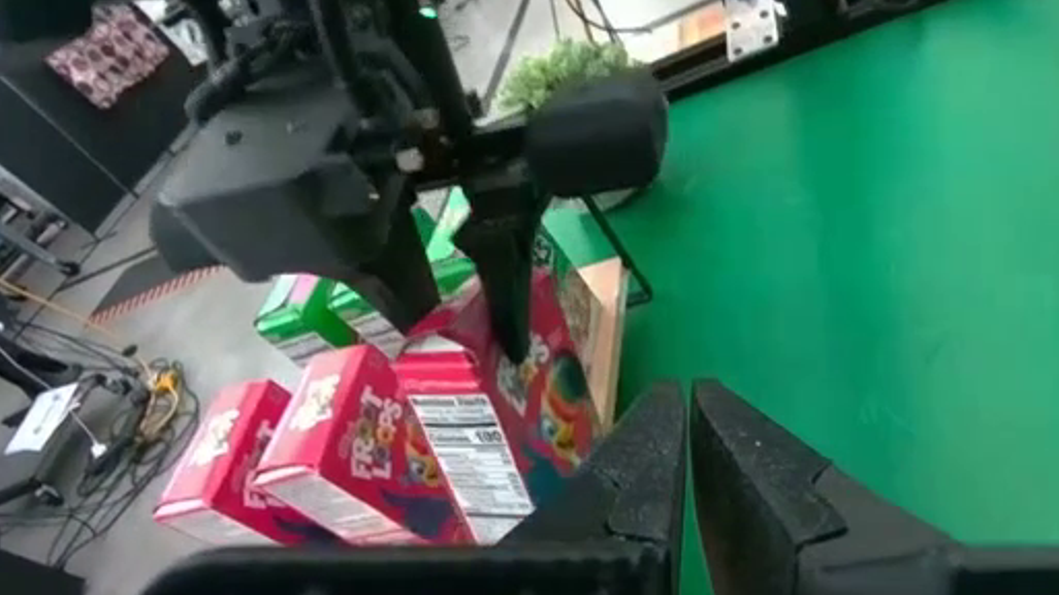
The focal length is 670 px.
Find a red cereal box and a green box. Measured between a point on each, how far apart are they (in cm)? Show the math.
Red cereal box: at (506, 416), depth ≈ 25.7 cm
Green box: at (296, 323), depth ≈ 38.9 cm
Difference across the image ≈ 14.9 cm
Depth difference = 38.9 - 25.7 = 13.2 cm
Straight-line distance = √(difference across the image² + depth difference²) = √(14.9² + 13.2²) = 19.9 cm
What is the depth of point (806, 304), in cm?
43.3
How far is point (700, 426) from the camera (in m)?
0.089
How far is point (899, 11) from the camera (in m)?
0.588
